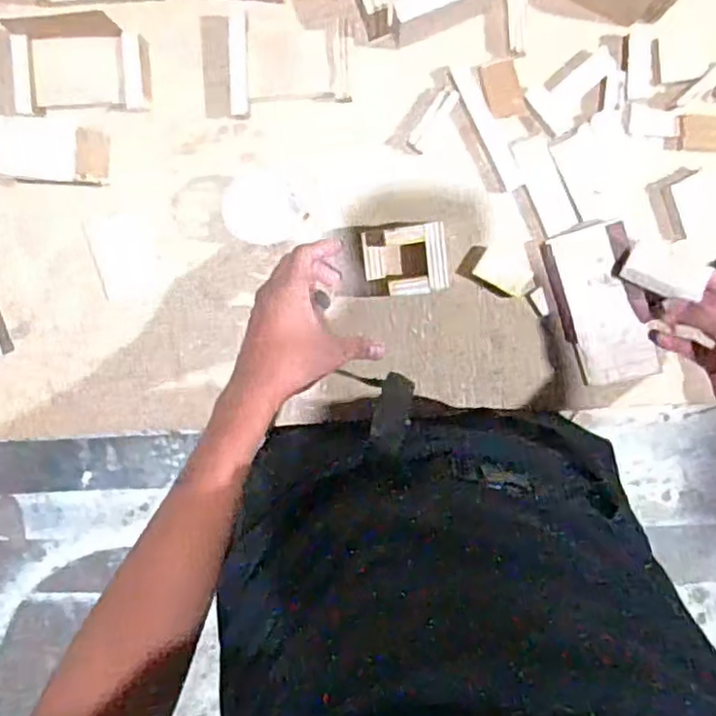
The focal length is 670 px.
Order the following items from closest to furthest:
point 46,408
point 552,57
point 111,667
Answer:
point 111,667 < point 552,57 < point 46,408

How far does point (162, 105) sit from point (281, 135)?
119mm

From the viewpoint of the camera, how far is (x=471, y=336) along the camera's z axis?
0.672 meters

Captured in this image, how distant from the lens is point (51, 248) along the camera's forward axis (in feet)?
2.159

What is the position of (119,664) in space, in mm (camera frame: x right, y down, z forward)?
(-140, 180, 396)

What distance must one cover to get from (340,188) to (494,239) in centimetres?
15.8

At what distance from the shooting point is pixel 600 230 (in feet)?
2.052

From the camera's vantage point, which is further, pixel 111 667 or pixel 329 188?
pixel 329 188

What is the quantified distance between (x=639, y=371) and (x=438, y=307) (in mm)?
200

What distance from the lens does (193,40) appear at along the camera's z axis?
2.037ft

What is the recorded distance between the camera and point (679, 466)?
144.7cm

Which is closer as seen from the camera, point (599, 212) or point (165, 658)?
point (165, 658)

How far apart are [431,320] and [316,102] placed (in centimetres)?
23.7

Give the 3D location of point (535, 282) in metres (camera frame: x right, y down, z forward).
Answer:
(0.173, -0.074, 0.654)

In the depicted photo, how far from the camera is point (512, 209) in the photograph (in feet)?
2.110

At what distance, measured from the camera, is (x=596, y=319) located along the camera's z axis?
645 millimetres

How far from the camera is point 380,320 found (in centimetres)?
66.6

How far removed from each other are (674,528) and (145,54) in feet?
4.447

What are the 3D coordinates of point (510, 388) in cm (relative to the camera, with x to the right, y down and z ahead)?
(15.3, 3.0, 67.5)

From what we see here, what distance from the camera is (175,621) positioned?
1.402ft

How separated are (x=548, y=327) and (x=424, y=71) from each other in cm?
27.3

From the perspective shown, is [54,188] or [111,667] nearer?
[111,667]

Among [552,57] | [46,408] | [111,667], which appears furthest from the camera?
[46,408]
